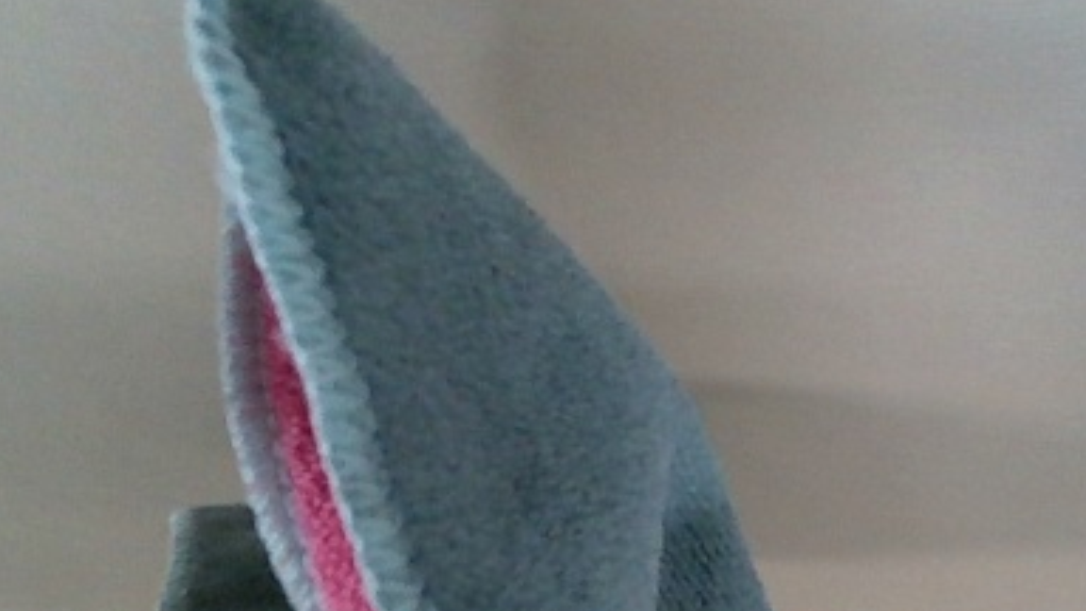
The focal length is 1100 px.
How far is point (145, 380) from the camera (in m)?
0.33
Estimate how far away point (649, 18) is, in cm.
26.8
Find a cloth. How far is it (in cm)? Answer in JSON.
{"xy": [496, 524], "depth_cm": 12.1}
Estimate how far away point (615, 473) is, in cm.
14.6
